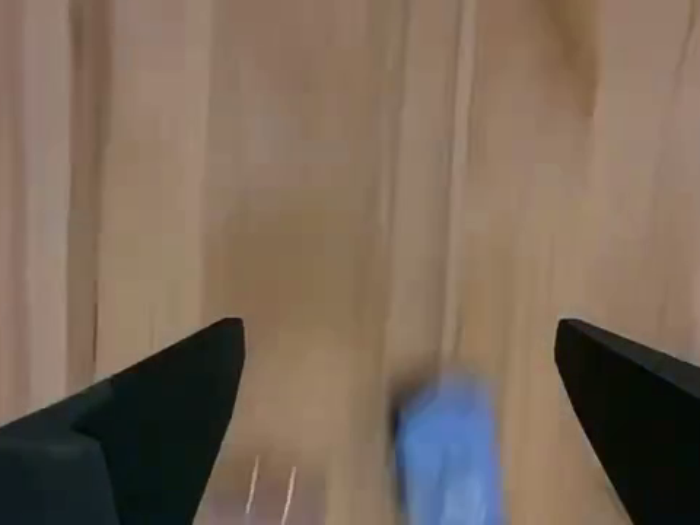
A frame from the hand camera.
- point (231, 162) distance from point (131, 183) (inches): 1.4
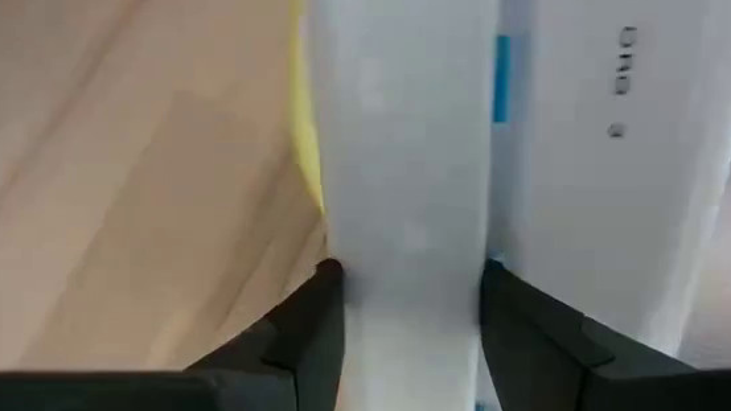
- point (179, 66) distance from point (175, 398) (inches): 8.3
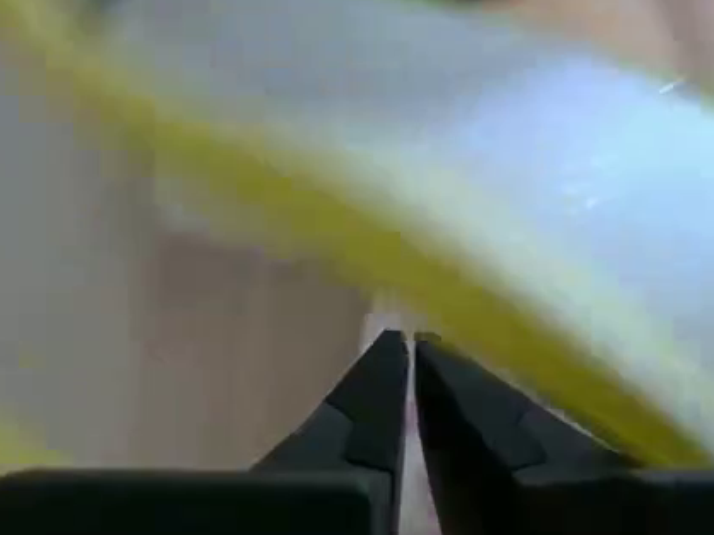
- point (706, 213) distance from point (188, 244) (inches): 7.7
